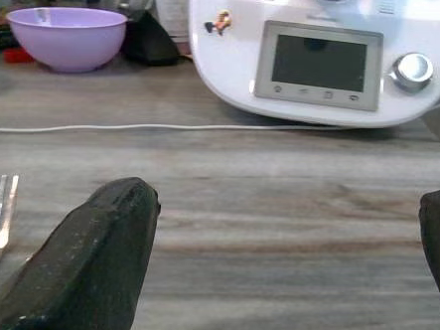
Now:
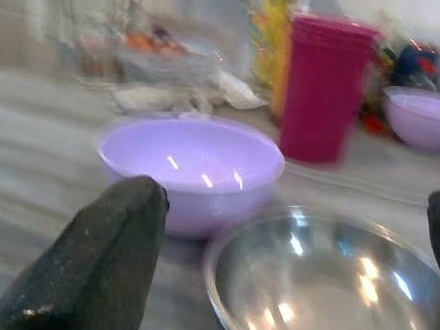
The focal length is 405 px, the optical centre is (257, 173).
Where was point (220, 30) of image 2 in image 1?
out of view
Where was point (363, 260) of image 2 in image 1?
out of view
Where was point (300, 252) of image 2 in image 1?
out of view
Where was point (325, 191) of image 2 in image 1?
out of view
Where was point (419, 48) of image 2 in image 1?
out of view
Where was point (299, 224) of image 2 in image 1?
out of view
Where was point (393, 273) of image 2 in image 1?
out of view
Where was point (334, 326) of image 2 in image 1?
out of view
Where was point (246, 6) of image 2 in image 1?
out of view
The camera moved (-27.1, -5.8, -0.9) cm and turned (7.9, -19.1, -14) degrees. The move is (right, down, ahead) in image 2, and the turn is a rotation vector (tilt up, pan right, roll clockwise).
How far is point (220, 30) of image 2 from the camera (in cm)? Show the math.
Match in image 1: out of view, so can't triangulate
Depth: about 80.4 cm
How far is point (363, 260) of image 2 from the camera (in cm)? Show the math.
Match in image 1: out of view, so can't triangulate
Depth: about 28.5 cm
